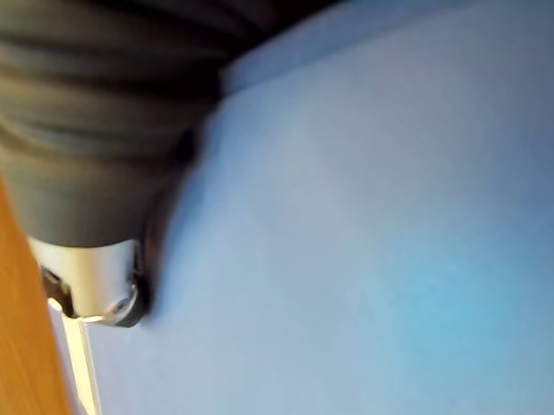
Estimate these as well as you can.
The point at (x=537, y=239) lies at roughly 4.9 centimeters from the camera.
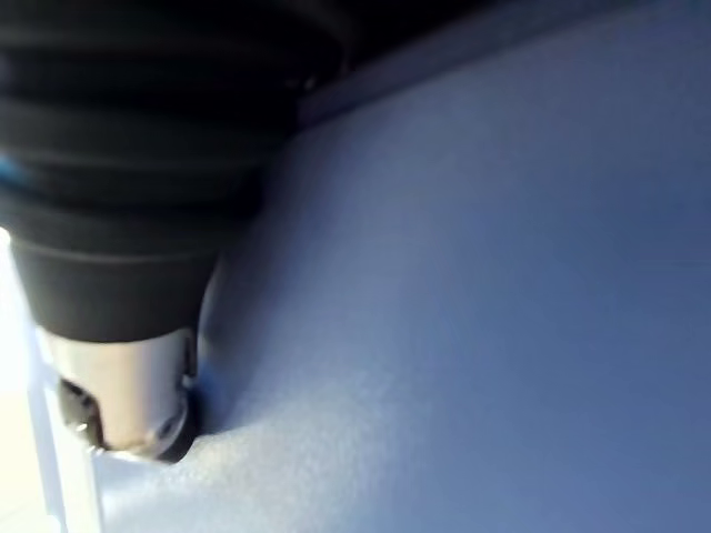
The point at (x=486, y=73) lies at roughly 8.6 centimeters from the camera.
